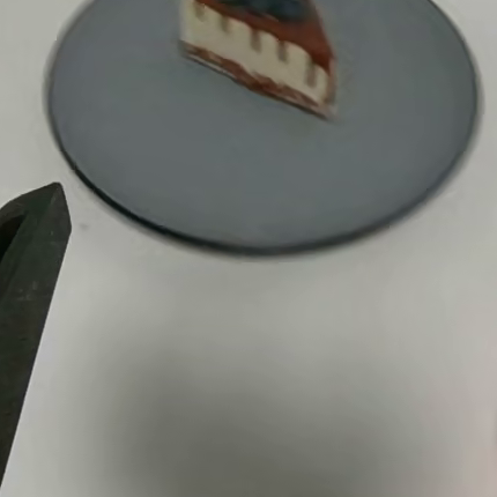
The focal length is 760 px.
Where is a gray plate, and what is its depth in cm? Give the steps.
Position in the image: (256, 178)
Endpoints: (47, 97), (476, 97)
Apparent span = 476 - 47 = 429 px
Actual span ≈ 23.5 cm
Depth = focal length * actual span / apparent span = 760 * 23.5 / 429 = 41.6 cm
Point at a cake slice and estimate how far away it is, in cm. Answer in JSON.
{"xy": [250, 16], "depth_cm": 38.3}
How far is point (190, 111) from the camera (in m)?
0.407
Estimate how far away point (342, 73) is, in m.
0.429
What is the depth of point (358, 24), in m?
0.448
